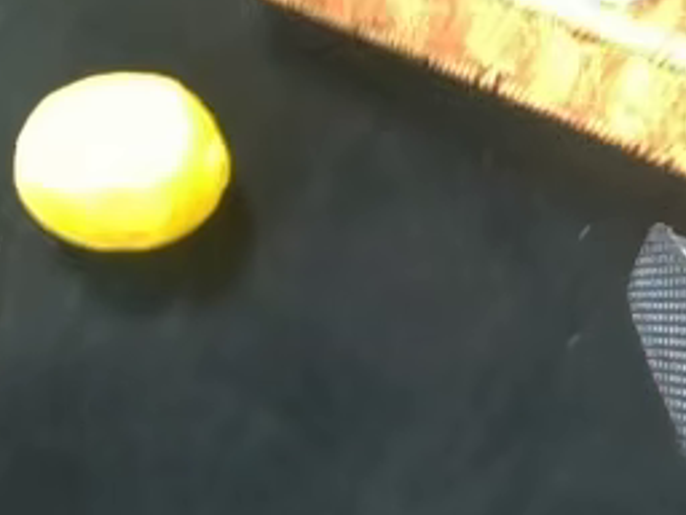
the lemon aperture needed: 3.2 inches
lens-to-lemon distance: 12.3 inches
